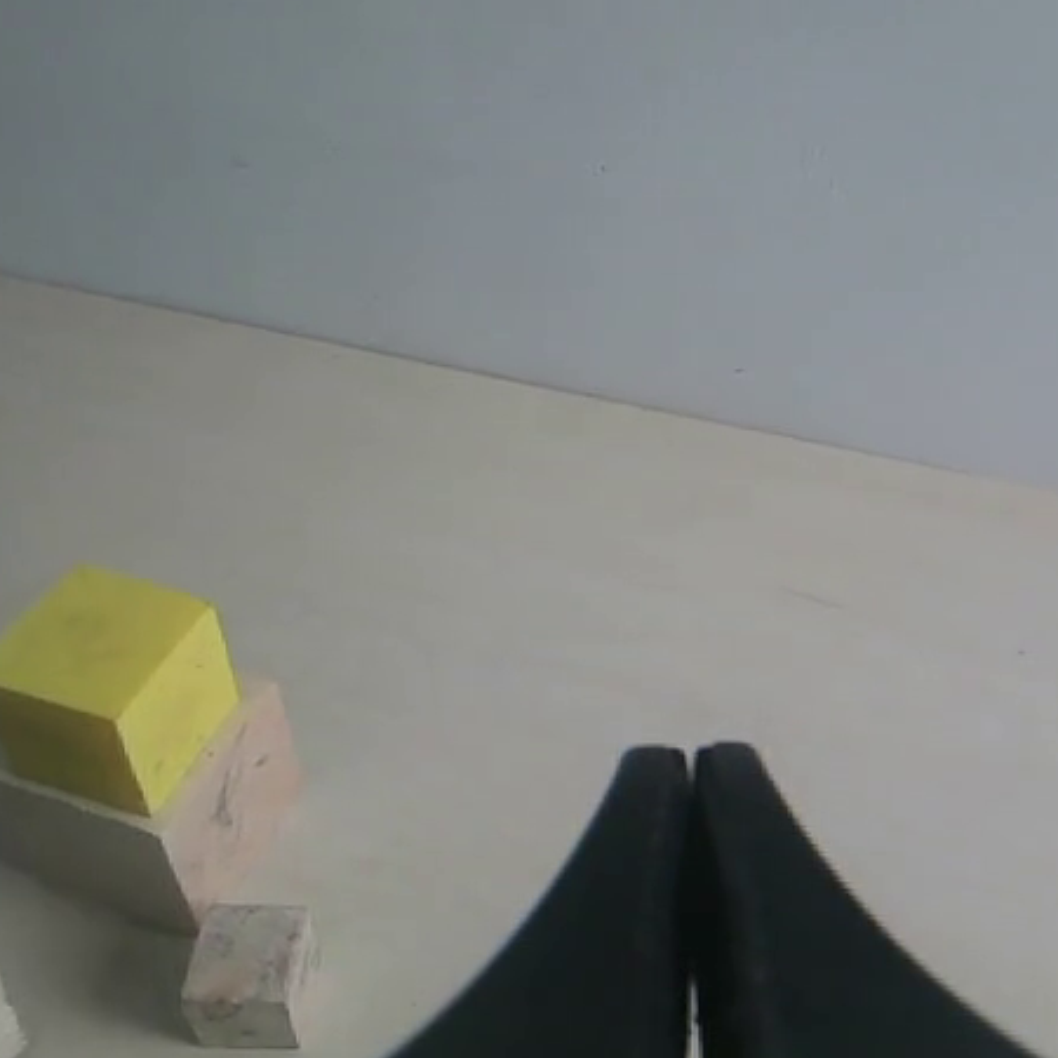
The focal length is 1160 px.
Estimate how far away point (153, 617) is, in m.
0.44
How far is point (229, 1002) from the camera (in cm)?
43.2
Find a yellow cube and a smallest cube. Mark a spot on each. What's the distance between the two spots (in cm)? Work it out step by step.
Yellow cube: at (106, 685), depth ≈ 40.9 cm
Smallest cube: at (252, 965), depth ≈ 44.0 cm
Offset across the image ≈ 11.7 cm
Depth offset = 44.0 - 40.9 = 3.1 cm
Straight-line distance = √(offset across the image² + depth offset²) = √(11.7² + 3.1²) = 12.1 cm
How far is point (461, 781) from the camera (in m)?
0.55
